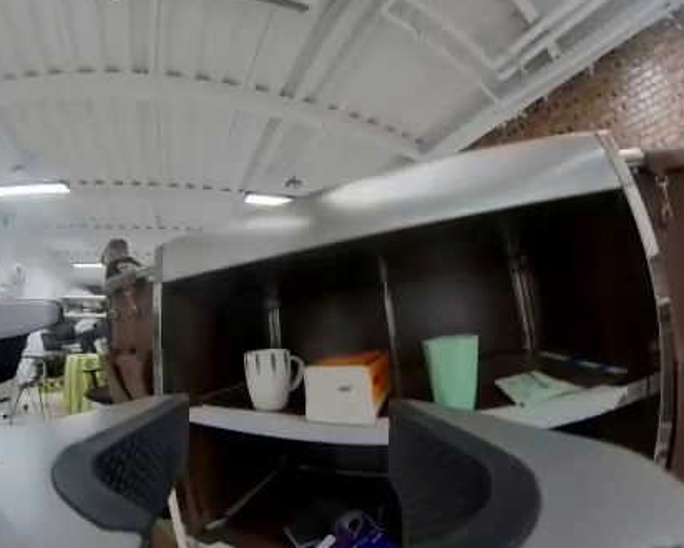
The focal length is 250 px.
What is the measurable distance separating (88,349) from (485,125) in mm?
6092

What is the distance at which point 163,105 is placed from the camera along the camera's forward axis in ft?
5.25

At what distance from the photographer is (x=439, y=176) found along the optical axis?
0.895 ft

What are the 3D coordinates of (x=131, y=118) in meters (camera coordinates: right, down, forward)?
(-1.885, -1.493, 1.576)

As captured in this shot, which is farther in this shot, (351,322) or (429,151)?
(429,151)

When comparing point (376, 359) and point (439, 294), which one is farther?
point (439, 294)

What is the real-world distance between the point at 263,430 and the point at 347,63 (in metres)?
2.48

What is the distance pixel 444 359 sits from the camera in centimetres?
29.6

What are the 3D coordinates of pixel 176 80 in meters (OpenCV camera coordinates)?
(-1.231, -1.572, 1.396)

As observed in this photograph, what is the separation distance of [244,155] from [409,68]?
6.433 ft

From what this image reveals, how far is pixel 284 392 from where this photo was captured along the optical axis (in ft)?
1.18

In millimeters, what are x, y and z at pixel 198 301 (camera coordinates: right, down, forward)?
(-306, 61, 477)

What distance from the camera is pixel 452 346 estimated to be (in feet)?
0.96

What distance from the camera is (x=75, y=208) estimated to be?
2.37 metres

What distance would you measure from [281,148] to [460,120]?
2064 mm

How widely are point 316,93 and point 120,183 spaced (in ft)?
8.93

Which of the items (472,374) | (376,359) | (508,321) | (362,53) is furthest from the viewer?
(362,53)

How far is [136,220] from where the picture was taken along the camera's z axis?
3252 mm

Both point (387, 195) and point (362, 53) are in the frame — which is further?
point (362, 53)

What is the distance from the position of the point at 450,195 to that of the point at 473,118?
2876 millimetres

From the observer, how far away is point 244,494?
481mm

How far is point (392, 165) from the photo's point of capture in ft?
11.02

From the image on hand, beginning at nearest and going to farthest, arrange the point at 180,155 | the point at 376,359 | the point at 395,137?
1. the point at 376,359
2. the point at 180,155
3. the point at 395,137
